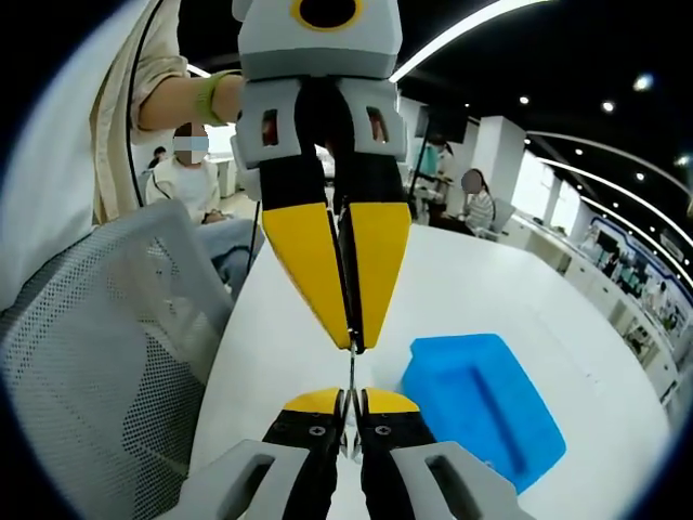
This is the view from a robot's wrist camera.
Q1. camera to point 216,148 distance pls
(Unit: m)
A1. 3.289

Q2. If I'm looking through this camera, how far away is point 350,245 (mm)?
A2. 75

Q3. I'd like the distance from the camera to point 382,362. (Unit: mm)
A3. 235

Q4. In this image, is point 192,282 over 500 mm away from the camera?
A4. No.

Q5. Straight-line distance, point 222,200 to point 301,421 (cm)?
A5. 410.6

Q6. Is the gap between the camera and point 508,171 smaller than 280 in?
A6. Yes.

